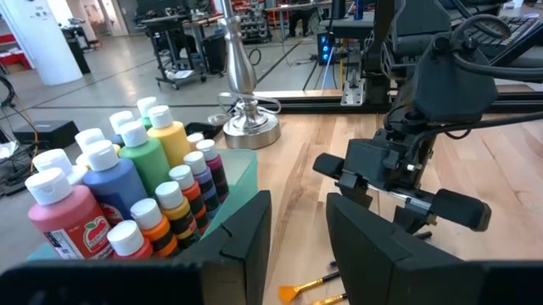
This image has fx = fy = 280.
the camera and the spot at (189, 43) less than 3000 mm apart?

No.

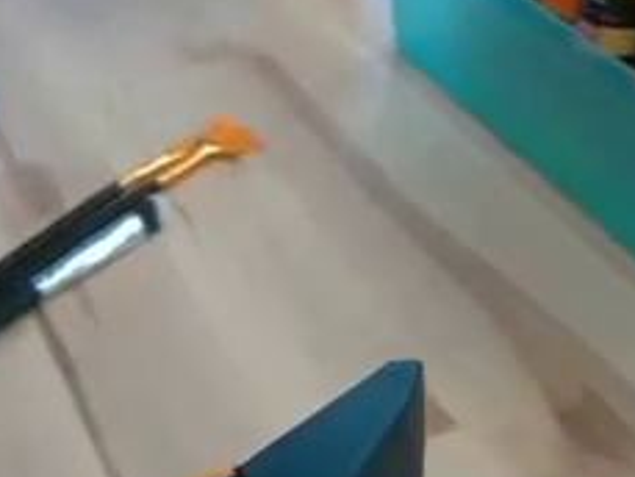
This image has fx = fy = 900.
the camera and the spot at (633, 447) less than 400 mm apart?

Yes.

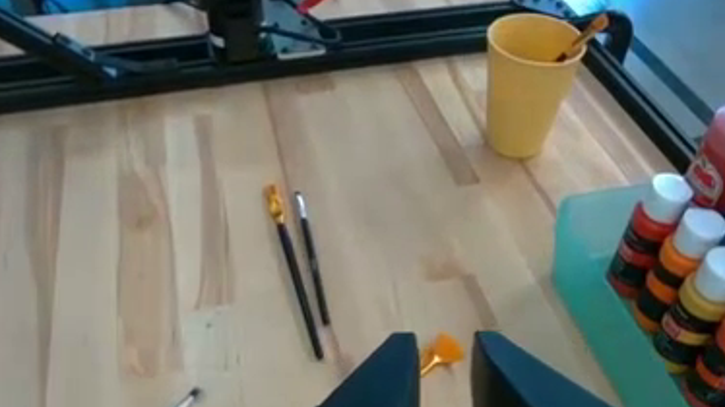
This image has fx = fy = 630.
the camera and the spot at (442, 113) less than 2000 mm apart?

Yes.

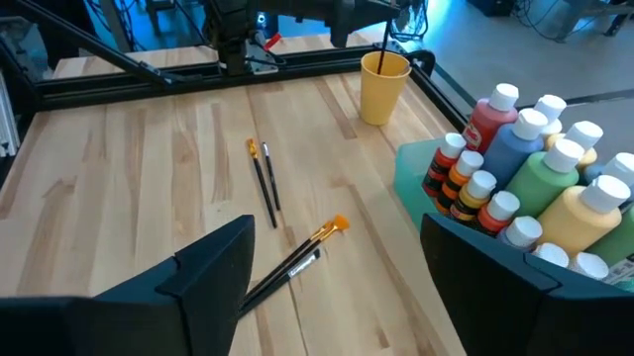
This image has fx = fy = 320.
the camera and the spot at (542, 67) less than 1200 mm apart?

No.

